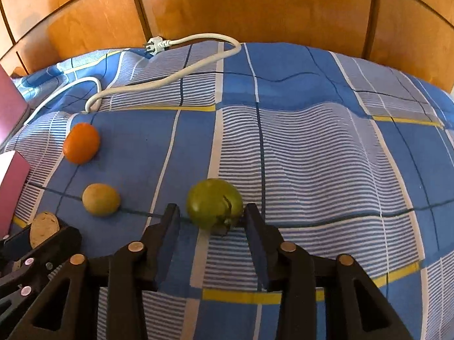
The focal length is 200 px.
The estimated width of the green fruit is 33 millimeters.
